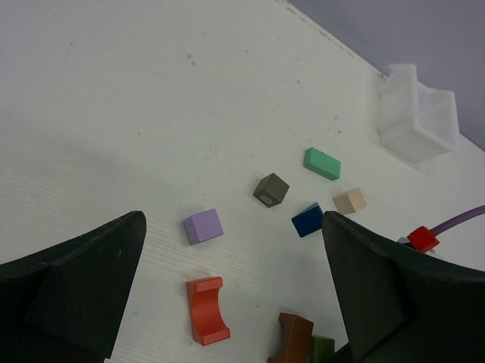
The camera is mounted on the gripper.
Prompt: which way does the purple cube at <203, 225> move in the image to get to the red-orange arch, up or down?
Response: down

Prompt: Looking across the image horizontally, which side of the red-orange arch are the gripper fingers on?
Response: right

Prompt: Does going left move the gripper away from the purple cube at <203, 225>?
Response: nope

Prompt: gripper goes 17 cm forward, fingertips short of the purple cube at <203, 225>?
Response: nope

